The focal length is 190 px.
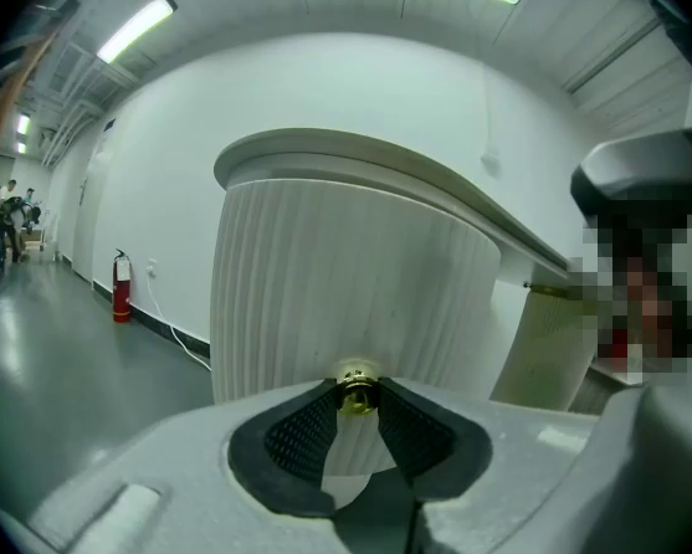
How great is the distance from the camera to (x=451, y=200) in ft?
0.489

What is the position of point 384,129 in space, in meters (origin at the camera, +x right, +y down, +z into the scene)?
(0.147, -0.621, 0.672)

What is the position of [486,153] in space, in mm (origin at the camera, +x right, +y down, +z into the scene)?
(611, -573, 632)

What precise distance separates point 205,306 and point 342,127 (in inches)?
39.31

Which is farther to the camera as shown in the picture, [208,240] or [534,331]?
[208,240]

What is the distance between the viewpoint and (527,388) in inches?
13.55

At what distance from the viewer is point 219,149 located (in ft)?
2.439

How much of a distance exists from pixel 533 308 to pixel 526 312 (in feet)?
0.109

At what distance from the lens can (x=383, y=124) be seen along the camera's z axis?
671mm

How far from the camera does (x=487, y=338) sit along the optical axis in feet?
2.125

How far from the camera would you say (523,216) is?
0.636m

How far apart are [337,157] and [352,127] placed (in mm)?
763

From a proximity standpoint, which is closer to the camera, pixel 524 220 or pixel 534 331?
pixel 534 331

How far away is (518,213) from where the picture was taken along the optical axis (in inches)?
25.11

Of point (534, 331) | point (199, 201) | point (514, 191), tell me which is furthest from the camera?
point (199, 201)

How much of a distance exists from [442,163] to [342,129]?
0.441 metres

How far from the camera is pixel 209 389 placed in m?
0.655

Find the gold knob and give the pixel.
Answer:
[359,393]
